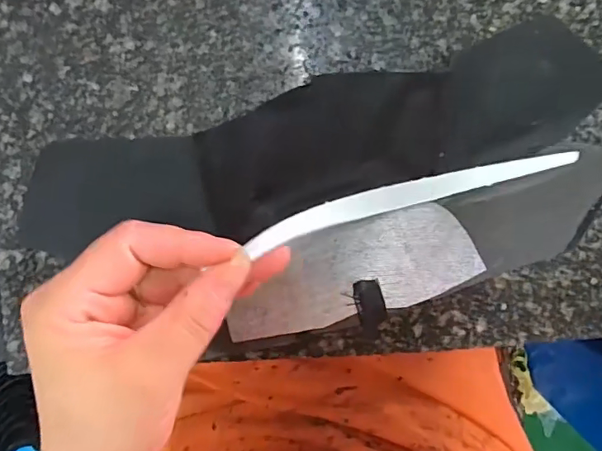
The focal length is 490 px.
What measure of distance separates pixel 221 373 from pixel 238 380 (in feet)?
0.054

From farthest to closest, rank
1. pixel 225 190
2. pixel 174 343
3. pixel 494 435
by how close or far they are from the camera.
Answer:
pixel 494 435
pixel 225 190
pixel 174 343

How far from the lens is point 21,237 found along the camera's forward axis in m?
0.282

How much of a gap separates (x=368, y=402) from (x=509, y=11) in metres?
0.285

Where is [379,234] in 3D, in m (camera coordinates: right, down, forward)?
(0.042, 0.005, 0.259)

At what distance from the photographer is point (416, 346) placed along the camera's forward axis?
0.961ft

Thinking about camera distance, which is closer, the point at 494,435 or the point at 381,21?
the point at 381,21

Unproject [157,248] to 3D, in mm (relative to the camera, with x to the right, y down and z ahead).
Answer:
(-55, 9, 189)

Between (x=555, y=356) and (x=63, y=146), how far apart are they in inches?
40.69

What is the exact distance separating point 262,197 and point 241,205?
1.2 centimetres

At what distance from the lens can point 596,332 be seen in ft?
0.963

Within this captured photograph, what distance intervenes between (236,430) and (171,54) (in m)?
0.283

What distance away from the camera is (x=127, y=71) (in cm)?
27.3

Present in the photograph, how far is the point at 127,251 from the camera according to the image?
0.606ft

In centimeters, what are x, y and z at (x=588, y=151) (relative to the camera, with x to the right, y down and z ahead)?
(15.5, -4.0, 26.2)

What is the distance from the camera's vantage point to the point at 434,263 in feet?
0.878

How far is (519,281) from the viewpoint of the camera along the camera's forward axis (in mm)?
291

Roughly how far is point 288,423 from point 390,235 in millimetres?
200

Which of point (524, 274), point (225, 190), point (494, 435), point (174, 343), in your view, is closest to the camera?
point (174, 343)

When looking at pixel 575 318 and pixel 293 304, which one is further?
pixel 575 318

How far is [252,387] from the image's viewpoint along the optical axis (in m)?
0.404

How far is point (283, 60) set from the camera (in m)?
0.275

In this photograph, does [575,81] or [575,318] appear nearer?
[575,81]
